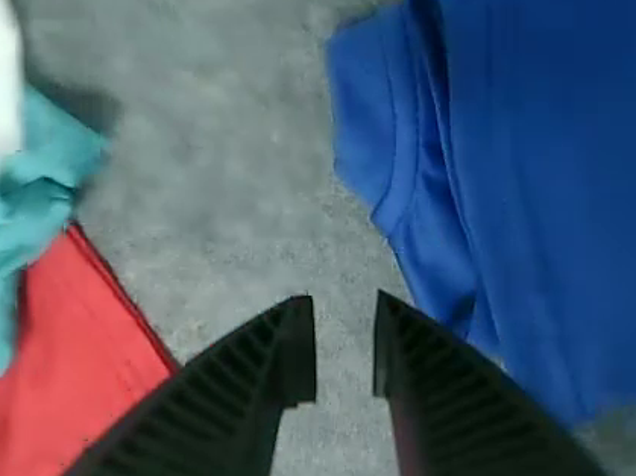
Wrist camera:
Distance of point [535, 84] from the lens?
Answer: 18.1 centimeters
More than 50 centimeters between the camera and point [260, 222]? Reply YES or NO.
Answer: NO
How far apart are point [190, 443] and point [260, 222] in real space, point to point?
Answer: 13.5 centimeters
